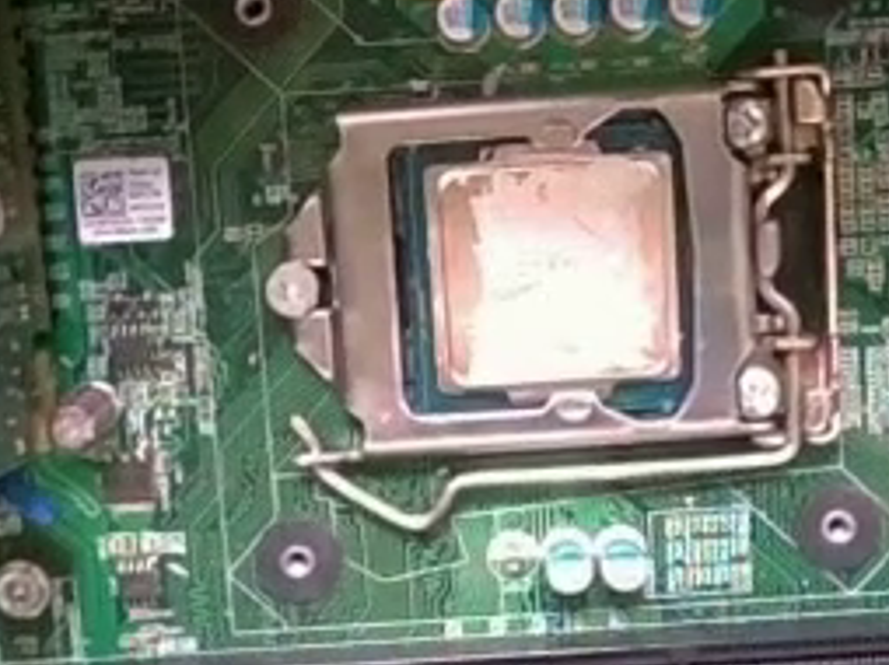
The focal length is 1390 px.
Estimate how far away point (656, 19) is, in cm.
17.8
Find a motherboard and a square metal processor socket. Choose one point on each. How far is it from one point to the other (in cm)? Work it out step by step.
Motherboard: pixel (383, 103), depth ≈ 18.4 cm
Square metal processor socket: pixel (554, 243), depth ≈ 18.3 cm
Difference in the image plane ≈ 2.9 cm
Depth difference = 18.4 - 18.3 = 0.1 cm
Total distance = sqrt(difference in the image plane^2 + depth difference^2) = sqrt(2.9^2 + 0.1^2) = 2.9 cm
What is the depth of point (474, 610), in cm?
19.3
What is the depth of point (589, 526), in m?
0.192
